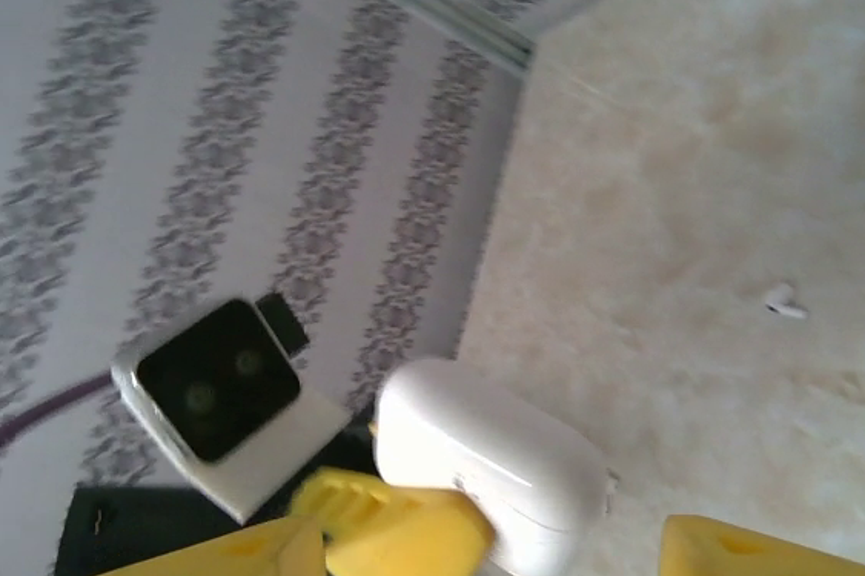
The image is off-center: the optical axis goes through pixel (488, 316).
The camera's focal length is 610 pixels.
Q1. What would the camera-frame (x forward, y left, z up) coordinates of the white earbud be, in mm, if you shifted the origin to the gripper's fingertips?
A1. (331, -207, 46)

